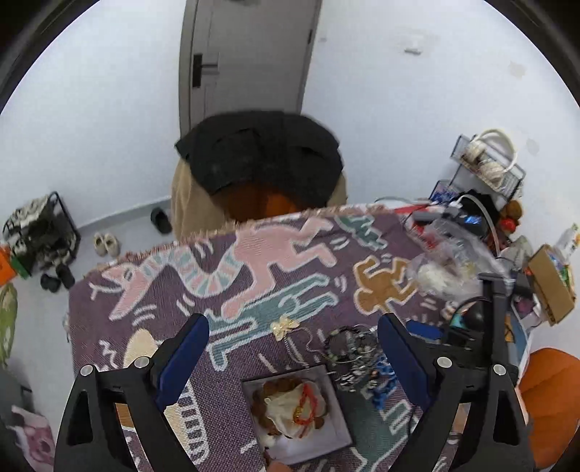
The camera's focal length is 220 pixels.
### When you look at this picture and think about how far things are from the camera, which would you say is nearer, the cream pouch at 290,403 or the gold butterfly pendant at 285,325?
cream pouch

### From the cream pouch at 290,403, how far is the white box at 339,410, in inches? Round it. Leave out the unit.
2

### Between the gold butterfly pendant at 285,325 and the patterned cloth at 163,291, what's the distance, in inches? Round it. Leave out the unit.
8

### Is the surface at 186,431 nearer to the camera than the patterned cloth at 163,291, or the other way round?
surface at 186,431

### What's the distance from my viewpoint to the surface at 363,256, in inches? Round it. Leave out the unit.
17

